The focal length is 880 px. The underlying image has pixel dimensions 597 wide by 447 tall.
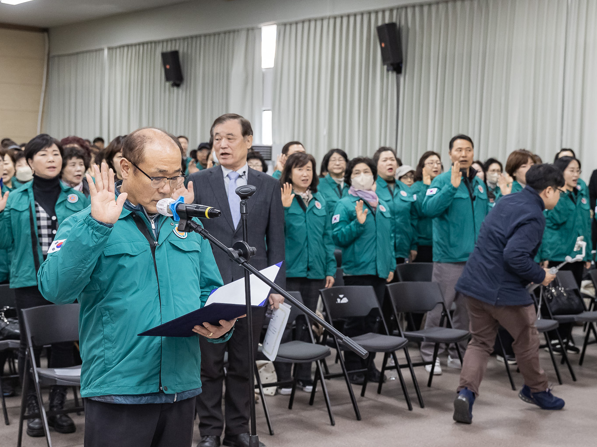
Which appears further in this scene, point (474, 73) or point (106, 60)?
point (106, 60)

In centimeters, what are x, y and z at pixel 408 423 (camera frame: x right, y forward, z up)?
(66, 519, -119)

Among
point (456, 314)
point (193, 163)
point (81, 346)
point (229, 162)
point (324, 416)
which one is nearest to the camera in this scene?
point (81, 346)

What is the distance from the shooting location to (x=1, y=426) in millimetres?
5134

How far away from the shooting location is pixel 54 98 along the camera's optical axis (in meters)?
18.5

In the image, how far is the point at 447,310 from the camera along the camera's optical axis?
259 inches

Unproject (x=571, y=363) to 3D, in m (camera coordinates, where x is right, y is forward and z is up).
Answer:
(2.21, 6.96, -1.14)

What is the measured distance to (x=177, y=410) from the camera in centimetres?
265

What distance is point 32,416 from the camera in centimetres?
497

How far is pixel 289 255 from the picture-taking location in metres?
6.03

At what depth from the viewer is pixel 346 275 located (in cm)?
655

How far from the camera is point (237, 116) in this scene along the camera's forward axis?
4.41 metres

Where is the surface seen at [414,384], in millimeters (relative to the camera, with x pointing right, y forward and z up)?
(773, 5819, -1077)

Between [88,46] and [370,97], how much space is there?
737cm

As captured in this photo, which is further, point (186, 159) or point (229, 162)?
point (186, 159)

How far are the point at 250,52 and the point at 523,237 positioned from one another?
31.6 feet

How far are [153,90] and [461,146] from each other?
33.3ft

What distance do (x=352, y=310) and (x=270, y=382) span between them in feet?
2.33

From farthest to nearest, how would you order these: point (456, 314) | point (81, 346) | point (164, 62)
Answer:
point (164, 62)
point (456, 314)
point (81, 346)

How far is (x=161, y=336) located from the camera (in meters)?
2.57

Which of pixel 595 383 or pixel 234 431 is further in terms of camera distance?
pixel 595 383

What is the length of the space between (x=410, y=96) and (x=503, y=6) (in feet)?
5.86

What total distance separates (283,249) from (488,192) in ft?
13.1
